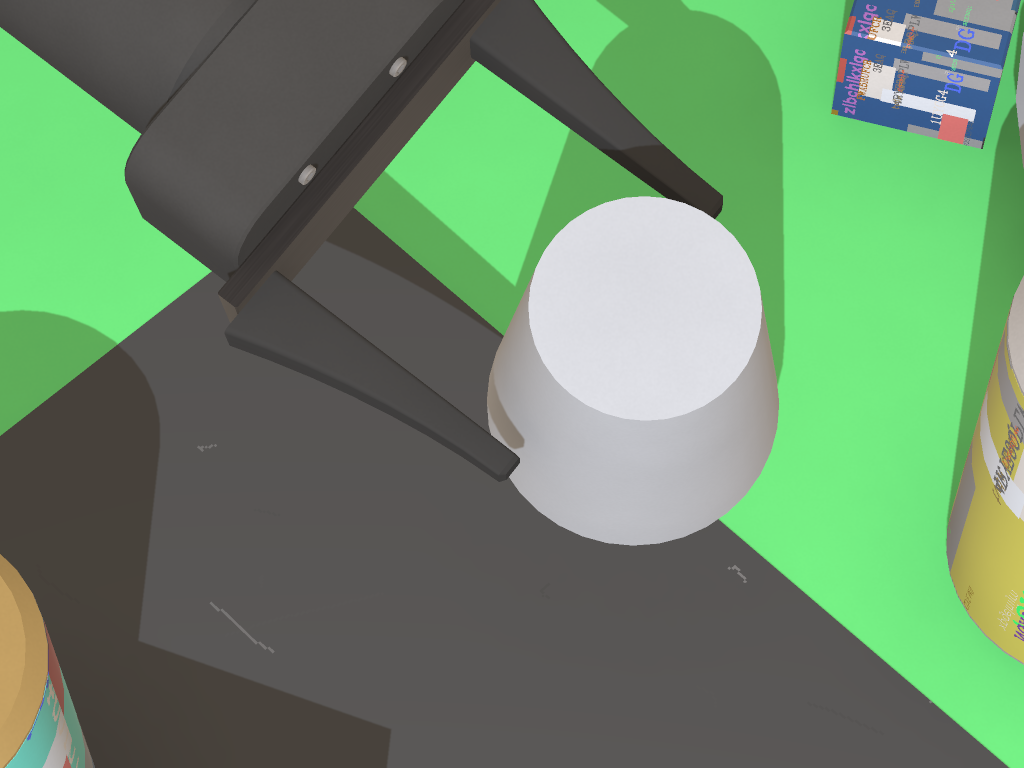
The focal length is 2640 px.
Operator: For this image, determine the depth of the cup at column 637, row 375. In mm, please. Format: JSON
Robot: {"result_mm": 580}
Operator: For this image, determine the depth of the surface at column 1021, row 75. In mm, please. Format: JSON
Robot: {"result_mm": 742}
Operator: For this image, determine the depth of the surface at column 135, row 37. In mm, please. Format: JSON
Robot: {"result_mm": 622}
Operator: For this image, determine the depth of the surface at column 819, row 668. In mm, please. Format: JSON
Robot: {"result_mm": 670}
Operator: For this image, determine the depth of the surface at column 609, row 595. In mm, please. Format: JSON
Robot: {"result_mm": 681}
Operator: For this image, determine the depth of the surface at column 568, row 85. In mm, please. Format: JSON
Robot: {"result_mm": 637}
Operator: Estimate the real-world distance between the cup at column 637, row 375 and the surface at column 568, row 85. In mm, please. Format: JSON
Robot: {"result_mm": 91}
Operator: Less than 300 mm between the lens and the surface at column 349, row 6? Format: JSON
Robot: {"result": false}
